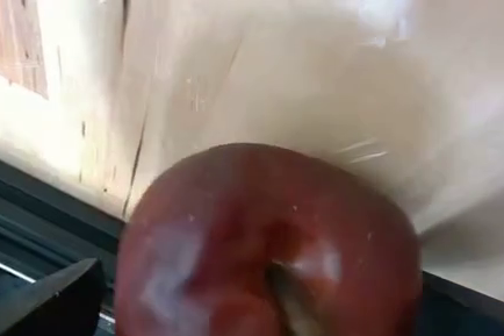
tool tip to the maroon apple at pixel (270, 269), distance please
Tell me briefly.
Approximately 4.0 cm.
